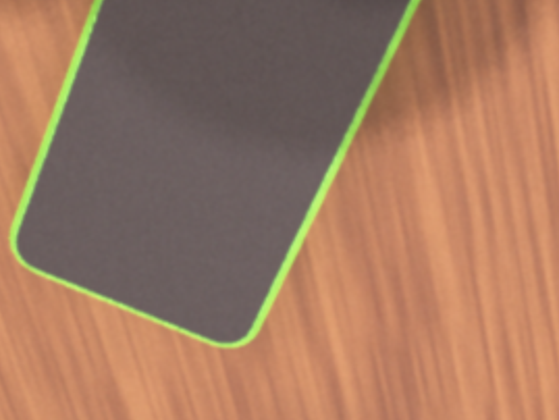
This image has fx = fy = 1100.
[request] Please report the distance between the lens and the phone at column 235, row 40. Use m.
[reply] 0.278 meters
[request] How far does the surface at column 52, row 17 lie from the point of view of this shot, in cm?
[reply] 29.0 centimeters
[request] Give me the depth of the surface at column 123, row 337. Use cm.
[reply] 32.9 centimeters
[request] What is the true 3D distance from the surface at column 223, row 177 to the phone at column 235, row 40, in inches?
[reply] 1.5 inches
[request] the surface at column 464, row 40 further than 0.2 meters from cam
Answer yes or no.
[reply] yes
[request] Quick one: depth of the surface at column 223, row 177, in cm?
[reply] 29.4 centimeters
